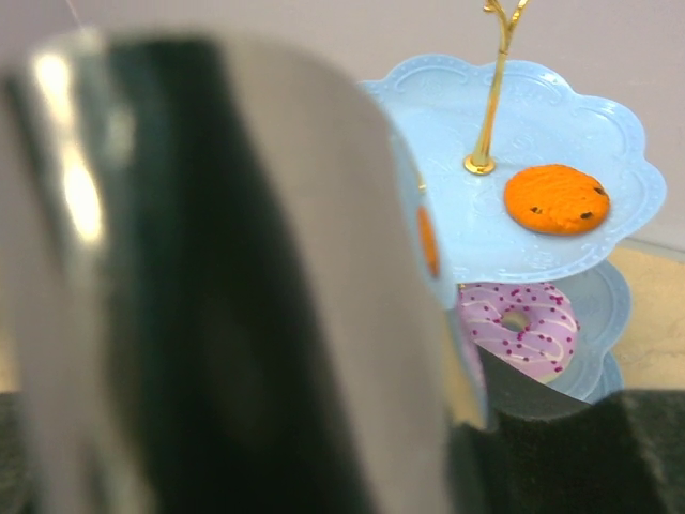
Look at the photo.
Q: What distance is the surface at x=585, y=296 from the camera at?
A: 27.1 cm
Q: How much farther than the surface at x=467, y=104 is the surface at x=360, y=47 from the camera?
A: 19.6 cm
Q: what depth is the surface at x=577, y=160 at
A: 21.5 cm
Q: How far back from the lens is the surface at x=609, y=229?
A: 18.1 cm
Q: Order the surface at x=496, y=257 and the surface at x=682, y=302 by distance to the camera: which is closest?
A: The surface at x=496, y=257
